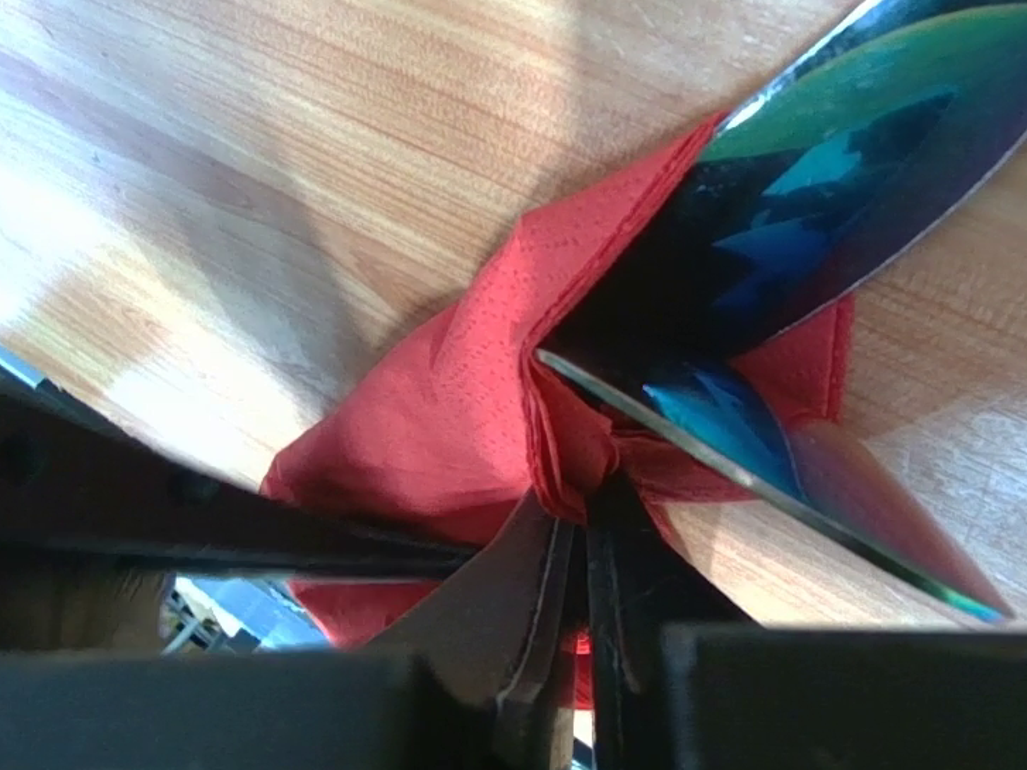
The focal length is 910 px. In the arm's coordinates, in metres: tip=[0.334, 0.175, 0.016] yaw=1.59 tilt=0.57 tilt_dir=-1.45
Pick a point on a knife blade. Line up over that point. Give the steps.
Knife blade: at (794, 488)
Going straight down, the gripper lands at: (596, 459)
Offset right in the picture ≈ 0.035 m
Offset up in the picture ≈ 0.047 m (as if seen from straight overhead; perspective puts the point's pixel below the landing spot)
Picture right, in the arm's axes = (cos(yaw), sin(yaw)) = (cos(1.59), sin(1.59)) = (-0.019, 1.000)
Picture up, in the arm's axes = (-sin(yaw), cos(yaw)) = (-1.000, -0.019)
Move = offset right · picture right + offset up · picture up = 0.035 · (-0.019, 1.000) + 0.047 · (-1.000, -0.019) = (-0.048, 0.034) m
New position = tip + move = (0.334, 0.175) + (-0.048, 0.034) = (0.286, 0.209) m
Distance to move = √((-0.048)² + 0.034²) = 0.059 m
Lined up already (within 0.02 m)? 0.059 ≥ 0.02, so no
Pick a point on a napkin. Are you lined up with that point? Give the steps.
Napkin: at (435, 413)
Going straight down, the gripper lands at: (596, 459)
Offset right in the picture ≈ -0.023 m
Offset up in the picture ≈ 0.010 m
Picture right, in the arm's axes = (cos(yaw), sin(yaw)) = (cos(1.59), sin(1.59)) = (-0.019, 1.000)
Picture up, in the arm's axes = (-sin(yaw), cos(yaw)) = (-1.000, -0.019)
Move = offset right · picture right + offset up · picture up = -0.023 · (-0.019, 1.000) + 0.010 · (-1.000, -0.019) = (-0.010, -0.023) m
New position = tip + move = (0.334, 0.175) + (-0.010, -0.023) = (0.324, 0.152) m
Distance to move = √((-0.010)² + (-0.023)²) = 0.025 m
Lined up (within 0.02 m)? 0.025 ≥ 0.02, so no
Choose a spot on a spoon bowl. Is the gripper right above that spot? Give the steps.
Spoon bowl: at (880, 149)
Going straight down, the gripper lands at: (596, 459)
Offset right in the picture ≈ 0.031 m
Offset up in the picture ≈ 0.082 m
Picture right, in the arm's axes = (cos(yaw), sin(yaw)) = (cos(1.59), sin(1.59)) = (-0.019, 1.000)
Picture up, in the arm's axes = (-sin(yaw), cos(yaw)) = (-1.000, -0.019)
Move = offset right · picture right + offset up · picture up = 0.031 · (-0.019, 1.000) + 0.082 · (-1.000, -0.019) = (-0.083, 0.029) m
New position = tip + move = (0.334, 0.175) + (-0.083, 0.029) = (0.251, 0.204) m
Distance to move = √((-0.083)² + 0.029²) = 0.088 m
Lined up (within 0.02 m)? 0.088 ≥ 0.02, so no
